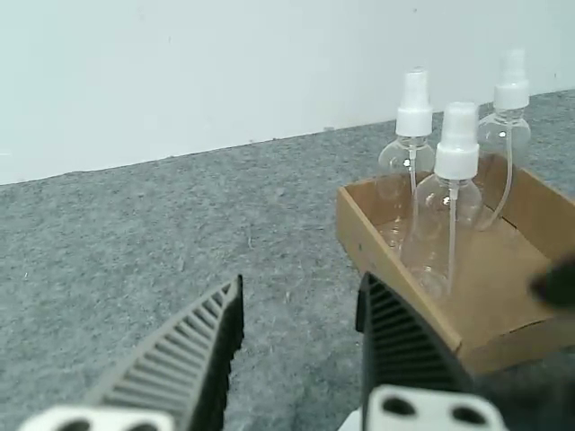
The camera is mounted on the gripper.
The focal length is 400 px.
Operator: What depth would a depth sensor at the camera report for the grey table at column 136, row 233?
1) 69.8 centimetres
2) 32.7 centimetres
3) 15.3 centimetres
4) 149.2 centimetres
Robot: 2
Operator: Out of the spot at pixel column 417, row 220 and the spot at pixel column 482, row 83, which is closer in?
1) the spot at pixel column 417, row 220
2) the spot at pixel column 482, row 83
Robot: 1
Operator: please estimate depth for the spot at pixel column 190, row 260
1) 30.1 centimetres
2) 44.6 centimetres
Robot: 1
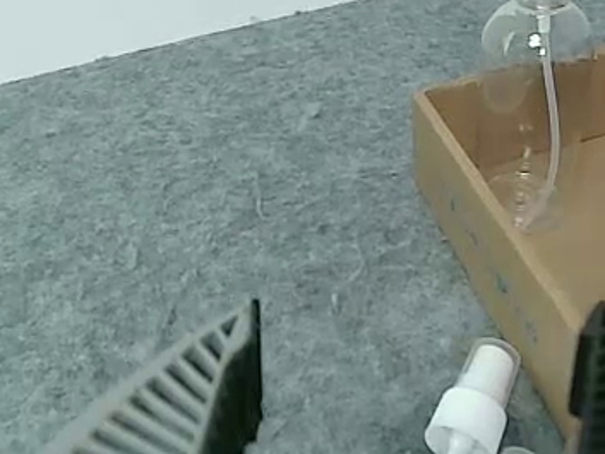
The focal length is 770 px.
Operator: What depth would a depth sensor at the camera report for the spot at pixel column 113, row 57?
1) 44.6 centimetres
2) 20.5 centimetres
Robot: 1
Operator: Out of the spot at pixel column 472, row 434 and the spot at pixel column 384, row 96, which is closer in?
1) the spot at pixel column 472, row 434
2) the spot at pixel column 384, row 96
Robot: 1
Operator: please estimate depth for the spot at pixel column 21, row 374
1) 28.6 centimetres
2) 61.3 centimetres
Robot: 1
